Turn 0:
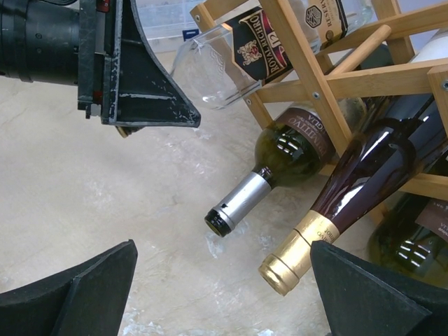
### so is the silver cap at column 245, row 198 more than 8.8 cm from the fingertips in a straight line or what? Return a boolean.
True

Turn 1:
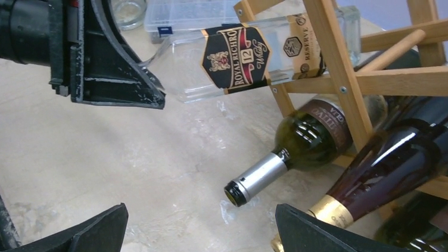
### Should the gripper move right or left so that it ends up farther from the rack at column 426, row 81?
left

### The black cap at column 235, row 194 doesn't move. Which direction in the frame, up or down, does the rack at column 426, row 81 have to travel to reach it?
down

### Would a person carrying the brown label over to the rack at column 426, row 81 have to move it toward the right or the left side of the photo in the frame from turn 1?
right

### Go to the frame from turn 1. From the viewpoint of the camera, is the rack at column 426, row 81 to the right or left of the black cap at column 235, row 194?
right

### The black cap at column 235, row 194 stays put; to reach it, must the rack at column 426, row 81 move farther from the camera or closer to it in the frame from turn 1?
farther

